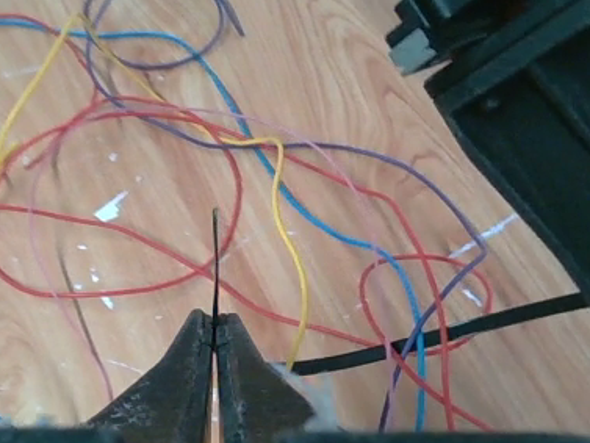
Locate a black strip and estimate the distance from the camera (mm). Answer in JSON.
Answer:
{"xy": [474, 318], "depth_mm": 259}

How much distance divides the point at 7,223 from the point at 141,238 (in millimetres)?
60

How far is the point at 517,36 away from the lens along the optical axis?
0.139 metres

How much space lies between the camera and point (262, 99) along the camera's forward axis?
0.988ft

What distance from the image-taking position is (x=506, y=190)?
0.528ft

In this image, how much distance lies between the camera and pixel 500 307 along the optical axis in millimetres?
263

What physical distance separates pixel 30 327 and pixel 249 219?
103mm

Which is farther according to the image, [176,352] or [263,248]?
[263,248]

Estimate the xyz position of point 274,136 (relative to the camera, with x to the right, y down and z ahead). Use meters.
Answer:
(-0.010, -0.040, 0.291)

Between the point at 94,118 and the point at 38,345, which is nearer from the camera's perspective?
the point at 38,345

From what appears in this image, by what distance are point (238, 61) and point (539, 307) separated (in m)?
0.181

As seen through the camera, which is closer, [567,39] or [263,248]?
[567,39]

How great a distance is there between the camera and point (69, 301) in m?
0.240

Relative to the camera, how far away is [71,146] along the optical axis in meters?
0.276

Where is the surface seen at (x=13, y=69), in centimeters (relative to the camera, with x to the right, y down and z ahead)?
(-14.2, -7.7, 29.4)

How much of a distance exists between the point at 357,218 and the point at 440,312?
0.175ft

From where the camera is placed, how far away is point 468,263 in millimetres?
271

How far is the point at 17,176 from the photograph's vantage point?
265 mm
